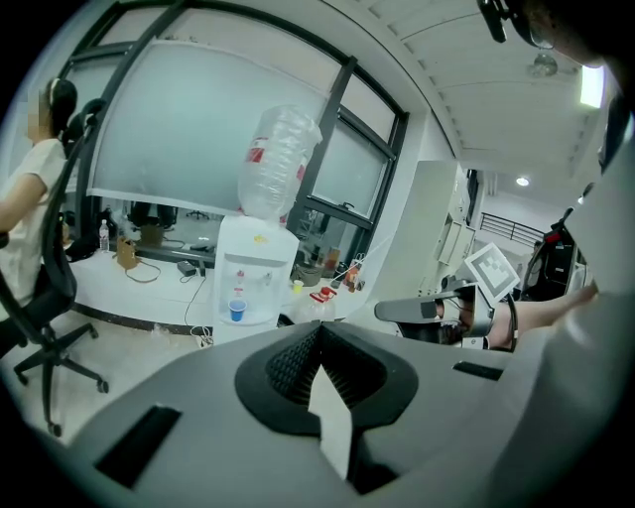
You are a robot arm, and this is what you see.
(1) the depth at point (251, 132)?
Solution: ~840 mm
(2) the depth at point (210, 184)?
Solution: ~849 mm
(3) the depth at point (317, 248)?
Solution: ~1709 mm
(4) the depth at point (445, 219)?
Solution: ~1026 mm
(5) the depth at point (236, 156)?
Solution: ~861 mm
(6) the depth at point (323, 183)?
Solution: ~1243 mm
